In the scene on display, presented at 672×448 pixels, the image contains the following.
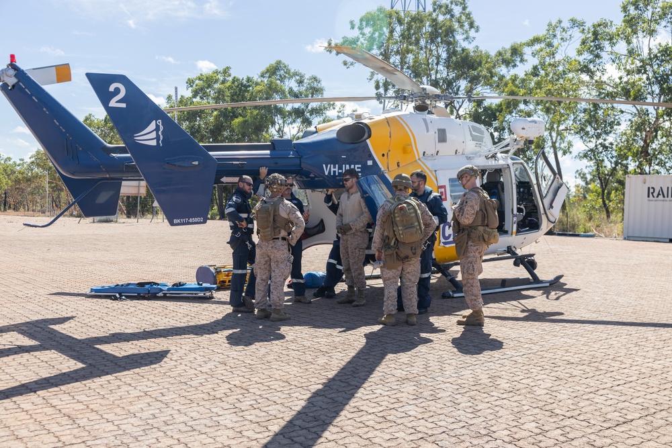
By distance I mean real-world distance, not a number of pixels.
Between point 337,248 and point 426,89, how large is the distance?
3.16 m

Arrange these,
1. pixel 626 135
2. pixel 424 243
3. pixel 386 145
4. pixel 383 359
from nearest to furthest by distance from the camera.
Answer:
pixel 383 359, pixel 424 243, pixel 386 145, pixel 626 135

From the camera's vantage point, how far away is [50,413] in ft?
13.3

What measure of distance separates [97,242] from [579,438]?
17834 mm

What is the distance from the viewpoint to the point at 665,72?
27500mm

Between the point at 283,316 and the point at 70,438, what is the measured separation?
366 centimetres

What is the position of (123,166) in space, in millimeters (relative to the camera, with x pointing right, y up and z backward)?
(-2889, 776, -7621)

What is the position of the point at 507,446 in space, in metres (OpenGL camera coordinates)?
(1.11, -1.43, -3.62)

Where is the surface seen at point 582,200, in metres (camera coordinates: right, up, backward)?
(18.96, 1.81, -43.06)

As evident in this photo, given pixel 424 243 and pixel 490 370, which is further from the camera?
pixel 424 243

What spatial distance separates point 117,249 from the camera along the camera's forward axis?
16.5m

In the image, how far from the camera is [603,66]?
29.5 metres

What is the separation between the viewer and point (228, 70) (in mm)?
41812

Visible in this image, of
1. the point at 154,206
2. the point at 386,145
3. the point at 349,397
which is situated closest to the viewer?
the point at 349,397

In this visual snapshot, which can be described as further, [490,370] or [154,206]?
[154,206]

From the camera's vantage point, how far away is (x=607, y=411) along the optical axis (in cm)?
421

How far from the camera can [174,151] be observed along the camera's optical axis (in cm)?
734

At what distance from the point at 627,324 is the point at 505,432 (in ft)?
13.3

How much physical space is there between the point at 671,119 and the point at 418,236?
26.6 meters

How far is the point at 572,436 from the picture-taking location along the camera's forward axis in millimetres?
3766

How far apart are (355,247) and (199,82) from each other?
3639cm

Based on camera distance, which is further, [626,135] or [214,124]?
[214,124]

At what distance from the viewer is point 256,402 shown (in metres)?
4.35
